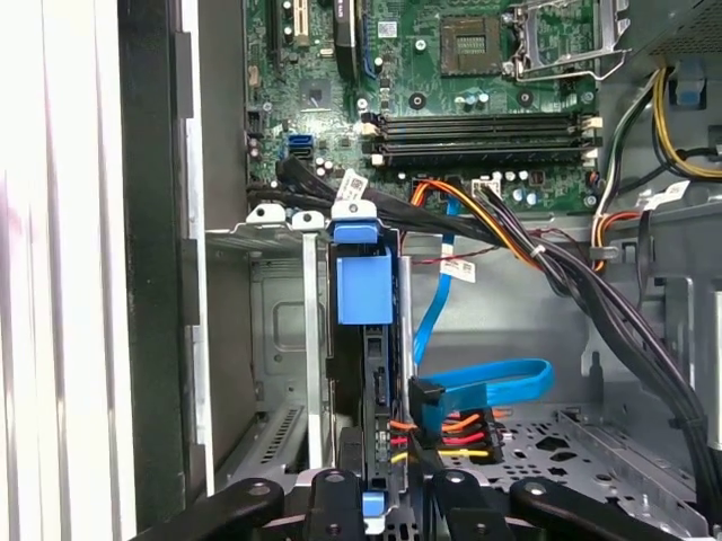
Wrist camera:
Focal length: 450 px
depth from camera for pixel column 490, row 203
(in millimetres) Somewhere near 275 millimetres.
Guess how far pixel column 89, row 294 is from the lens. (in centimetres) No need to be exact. 34 centimetres, roughly.
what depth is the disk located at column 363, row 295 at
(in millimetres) Its depth is about 175 millimetres.
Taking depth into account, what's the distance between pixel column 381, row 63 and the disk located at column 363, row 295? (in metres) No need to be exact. roughly 0.21 metres
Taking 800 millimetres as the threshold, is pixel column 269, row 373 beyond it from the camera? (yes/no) No
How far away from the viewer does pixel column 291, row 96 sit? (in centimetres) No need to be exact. 32 centimetres from the camera.
